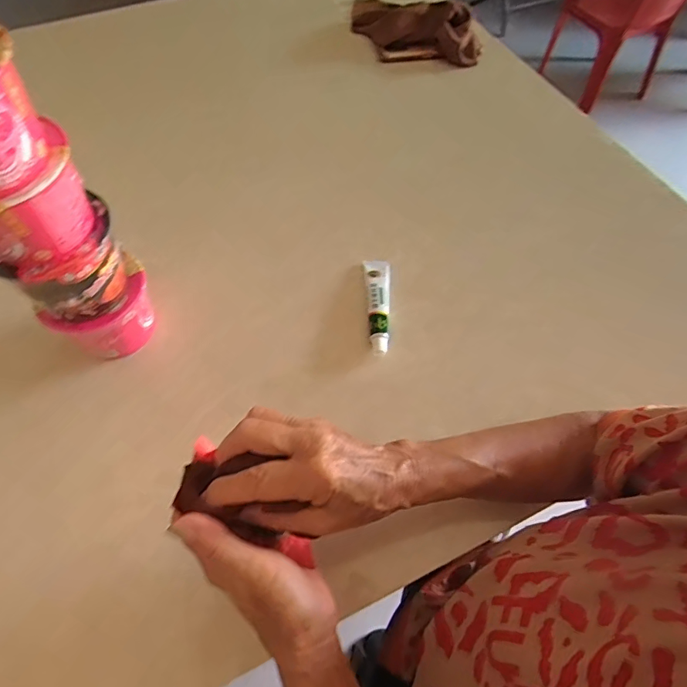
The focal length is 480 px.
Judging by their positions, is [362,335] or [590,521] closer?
[590,521]

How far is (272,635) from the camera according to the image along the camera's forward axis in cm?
27.8

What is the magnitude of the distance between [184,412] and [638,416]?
37.3 cm

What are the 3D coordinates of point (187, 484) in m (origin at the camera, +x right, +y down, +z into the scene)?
(-0.099, 0.090, 0.307)

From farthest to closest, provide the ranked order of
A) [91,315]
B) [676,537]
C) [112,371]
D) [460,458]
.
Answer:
[112,371], [91,315], [460,458], [676,537]

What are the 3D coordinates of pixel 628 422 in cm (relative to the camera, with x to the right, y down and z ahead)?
(20.2, 5.6, 34.2)

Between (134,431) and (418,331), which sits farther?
(418,331)

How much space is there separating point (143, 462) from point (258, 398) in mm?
114

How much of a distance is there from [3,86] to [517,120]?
75.0cm

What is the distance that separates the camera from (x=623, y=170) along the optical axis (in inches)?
24.96

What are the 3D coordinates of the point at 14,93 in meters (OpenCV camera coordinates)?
(-0.189, -0.144, 0.277)

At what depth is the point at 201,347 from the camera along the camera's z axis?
0.488 meters

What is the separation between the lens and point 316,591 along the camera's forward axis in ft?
0.992

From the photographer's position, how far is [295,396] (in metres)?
0.465

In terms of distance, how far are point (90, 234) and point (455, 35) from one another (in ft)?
2.037

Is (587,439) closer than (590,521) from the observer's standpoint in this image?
No

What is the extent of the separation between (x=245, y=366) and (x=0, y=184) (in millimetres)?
245

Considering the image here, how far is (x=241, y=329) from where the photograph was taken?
0.497 m

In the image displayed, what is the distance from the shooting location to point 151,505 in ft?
1.330

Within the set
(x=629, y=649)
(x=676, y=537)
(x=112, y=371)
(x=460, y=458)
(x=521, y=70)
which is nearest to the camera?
(x=629, y=649)

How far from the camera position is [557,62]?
2.246 metres

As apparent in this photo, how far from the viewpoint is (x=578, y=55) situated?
225.3cm

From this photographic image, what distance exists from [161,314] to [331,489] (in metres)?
0.308
